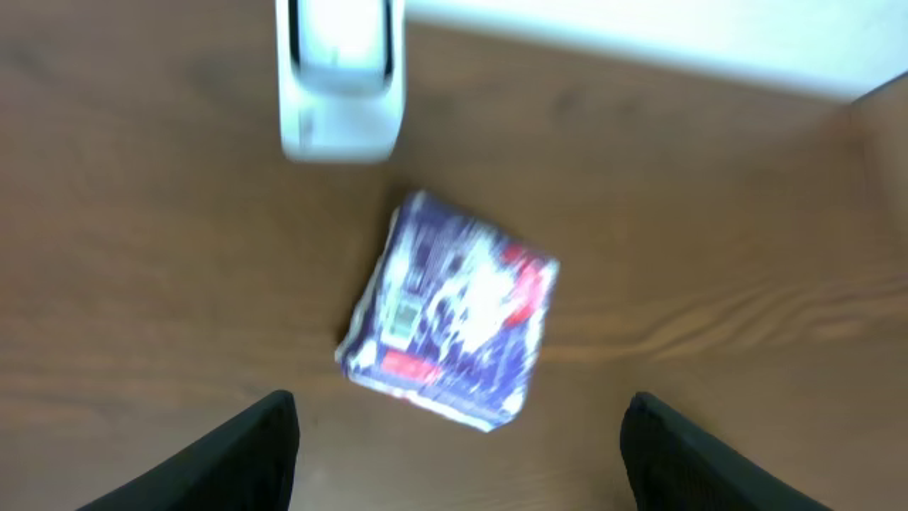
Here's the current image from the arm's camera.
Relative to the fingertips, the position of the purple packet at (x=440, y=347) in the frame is higher.
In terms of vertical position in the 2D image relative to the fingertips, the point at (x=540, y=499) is further down.
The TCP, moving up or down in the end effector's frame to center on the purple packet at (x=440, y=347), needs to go 11.2cm down.
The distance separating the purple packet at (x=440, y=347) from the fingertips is 20.6cm.
